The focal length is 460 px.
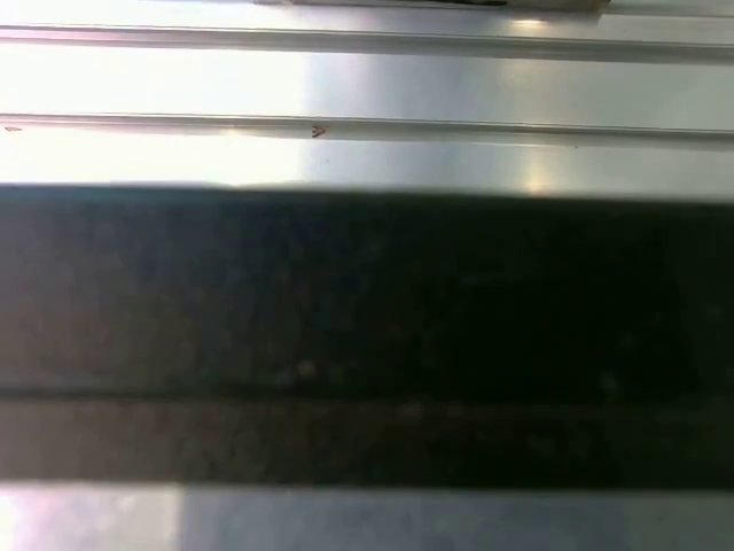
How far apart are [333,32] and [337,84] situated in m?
0.023

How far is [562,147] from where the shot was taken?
20.1 centimetres

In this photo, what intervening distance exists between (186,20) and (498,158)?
0.498ft

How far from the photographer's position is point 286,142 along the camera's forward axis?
0.658ft

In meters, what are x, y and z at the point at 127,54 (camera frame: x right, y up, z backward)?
(-0.106, 0.101, -0.201)

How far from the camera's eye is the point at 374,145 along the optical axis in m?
0.201

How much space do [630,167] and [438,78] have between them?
0.093 metres

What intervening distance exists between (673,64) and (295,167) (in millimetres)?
176

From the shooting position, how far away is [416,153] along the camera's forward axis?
20.1 centimetres

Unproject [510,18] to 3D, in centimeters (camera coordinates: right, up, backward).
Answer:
(6.6, 11.7, -20.2)

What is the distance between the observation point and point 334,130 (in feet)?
0.662

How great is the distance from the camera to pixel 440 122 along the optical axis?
0.658 feet

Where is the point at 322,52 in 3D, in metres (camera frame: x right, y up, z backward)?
(-0.018, 0.102, -0.202)

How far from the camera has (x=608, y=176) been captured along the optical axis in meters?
0.199

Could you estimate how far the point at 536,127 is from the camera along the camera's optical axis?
201 mm

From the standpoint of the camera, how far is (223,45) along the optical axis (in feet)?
0.661

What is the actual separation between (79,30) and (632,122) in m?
0.250

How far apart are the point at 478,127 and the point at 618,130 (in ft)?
0.204
